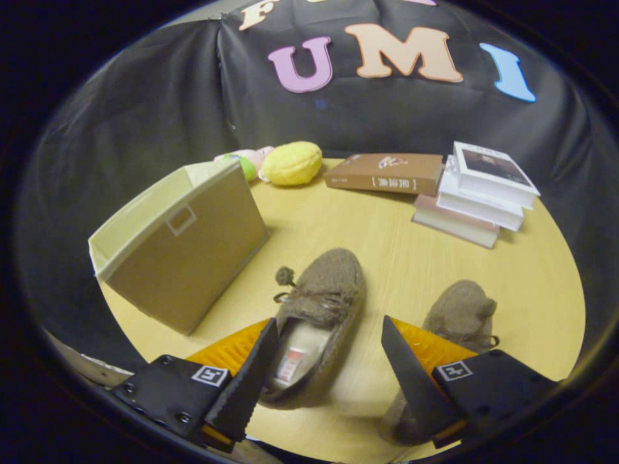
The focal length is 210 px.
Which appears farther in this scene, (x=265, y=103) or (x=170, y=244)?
(x=265, y=103)

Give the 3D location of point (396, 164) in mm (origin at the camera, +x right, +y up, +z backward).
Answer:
(199, 185, -446)

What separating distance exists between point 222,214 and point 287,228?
158mm

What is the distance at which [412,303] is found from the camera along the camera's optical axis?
0.237 metres

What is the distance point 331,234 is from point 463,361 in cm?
33.0

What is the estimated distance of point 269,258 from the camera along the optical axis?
0.365 metres

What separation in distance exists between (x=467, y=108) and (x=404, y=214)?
562 millimetres

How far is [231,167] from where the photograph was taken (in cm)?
29.1

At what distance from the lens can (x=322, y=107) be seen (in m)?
0.732

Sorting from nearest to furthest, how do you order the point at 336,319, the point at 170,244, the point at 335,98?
the point at 336,319 → the point at 170,244 → the point at 335,98

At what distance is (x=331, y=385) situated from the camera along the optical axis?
0.175m

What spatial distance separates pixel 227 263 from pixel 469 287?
33.7 cm

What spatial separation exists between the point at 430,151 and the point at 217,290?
0.810 metres

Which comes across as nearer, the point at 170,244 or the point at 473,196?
the point at 170,244

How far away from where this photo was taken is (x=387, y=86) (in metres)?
0.541

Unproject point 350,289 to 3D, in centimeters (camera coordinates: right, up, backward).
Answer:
(3.9, -6.5, -19.8)

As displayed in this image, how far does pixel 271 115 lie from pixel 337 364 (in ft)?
3.493

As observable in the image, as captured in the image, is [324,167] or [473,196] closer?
[473,196]

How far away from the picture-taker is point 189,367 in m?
0.063

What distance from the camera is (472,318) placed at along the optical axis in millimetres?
133

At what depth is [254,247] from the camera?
378mm

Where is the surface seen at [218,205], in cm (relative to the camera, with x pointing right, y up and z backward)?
(-13.1, 4.4, -28.2)

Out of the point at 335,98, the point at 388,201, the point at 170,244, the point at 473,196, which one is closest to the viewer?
the point at 170,244
